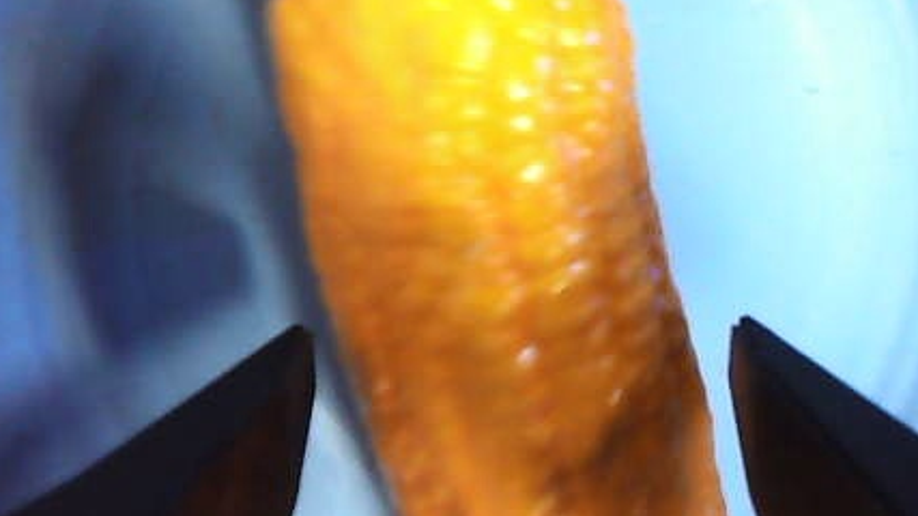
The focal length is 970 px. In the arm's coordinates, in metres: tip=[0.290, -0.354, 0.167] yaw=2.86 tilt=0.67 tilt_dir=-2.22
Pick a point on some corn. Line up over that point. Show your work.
Corn: pixel (491, 287)
Where the gripper would land: (523, 350)
Gap right in the picture ≈ -0.004 m
Gap up in the picture ≈ 0.008 m
Picture right, in the arm's axes = (cos(yaw), sin(yaw)) = (cos(2.86), sin(2.86)) = (-0.961, 0.278)
Picture up, in the arm's axes = (-sin(yaw), cos(yaw)) = (-0.278, -0.961)
Move = gap right * picture right + gap up * picture up = -0.004 * (-0.961, 0.278) + 0.008 * (-0.278, -0.961) = (0.002, -0.009) m
Target = tip + move = (0.290, -0.354) + (0.002, -0.009) = (0.292, -0.363) m
Distance to move = sqrt(0.002^2 + (-0.009)^2) = 0.009 m
Lined up to begin with (within 0.02 m)? 0.009 < 0.02, so yes
